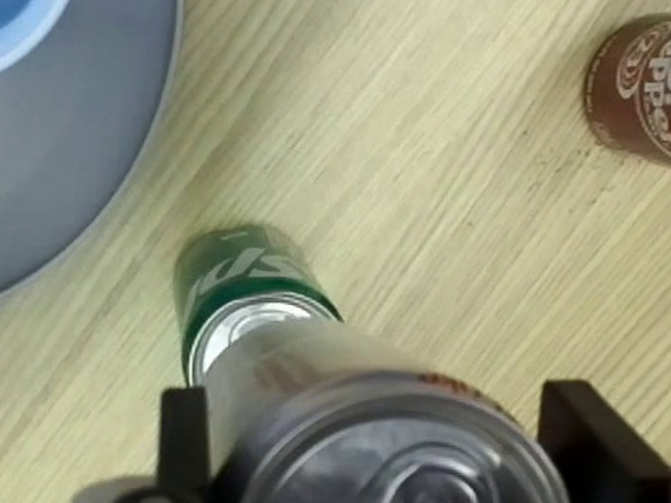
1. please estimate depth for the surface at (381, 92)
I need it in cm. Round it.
42 cm
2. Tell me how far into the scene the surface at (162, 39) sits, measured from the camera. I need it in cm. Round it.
40 cm
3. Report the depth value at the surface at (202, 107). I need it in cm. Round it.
41 cm
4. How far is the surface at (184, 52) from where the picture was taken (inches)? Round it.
16 in
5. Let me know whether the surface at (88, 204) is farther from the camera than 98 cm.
No
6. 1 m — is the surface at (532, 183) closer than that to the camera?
Yes
